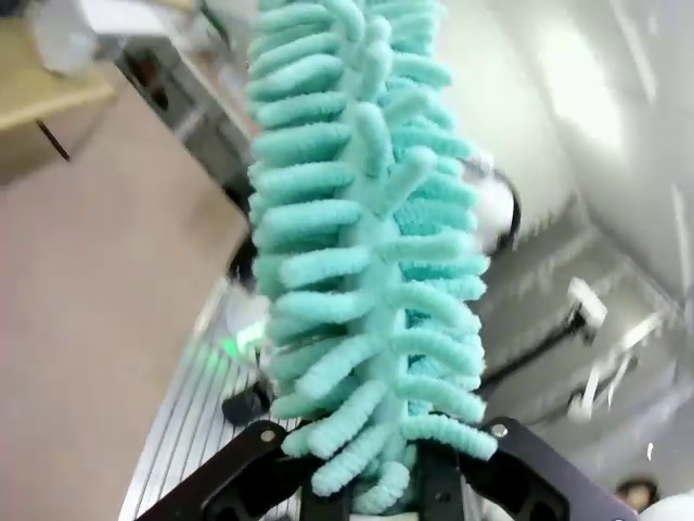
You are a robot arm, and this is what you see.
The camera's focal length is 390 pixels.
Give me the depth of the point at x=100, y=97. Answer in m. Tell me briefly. The depth of the point at x=100, y=97 is 0.451 m.
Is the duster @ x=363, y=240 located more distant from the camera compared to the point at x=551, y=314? Nope
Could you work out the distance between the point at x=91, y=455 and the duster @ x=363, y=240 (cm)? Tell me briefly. Straight-line distance, the point at x=91, y=455 to the duster @ x=363, y=240: 44.7 cm.
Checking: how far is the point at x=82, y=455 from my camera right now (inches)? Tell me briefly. Looking through the camera, the point at x=82, y=455 is about 13.3 in away.
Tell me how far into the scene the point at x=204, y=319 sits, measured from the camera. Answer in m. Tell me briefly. Looking through the camera, the point at x=204, y=319 is about 0.891 m away.
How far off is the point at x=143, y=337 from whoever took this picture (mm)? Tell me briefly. The camera sees the point at x=143, y=337 at a depth of 529 mm.
